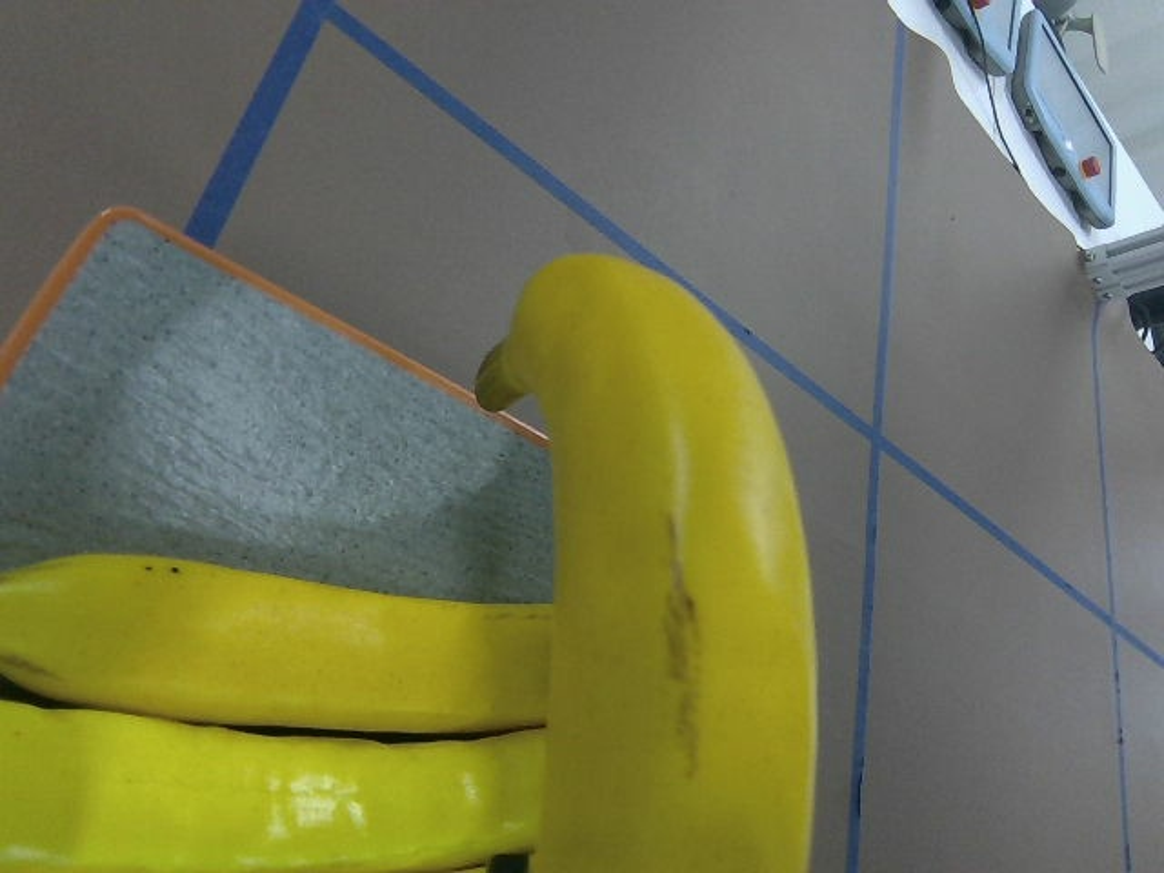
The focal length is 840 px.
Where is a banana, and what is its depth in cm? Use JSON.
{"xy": [681, 735], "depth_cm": 10.8}
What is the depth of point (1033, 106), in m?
0.958
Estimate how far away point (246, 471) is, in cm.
21.7
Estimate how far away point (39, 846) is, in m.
0.159
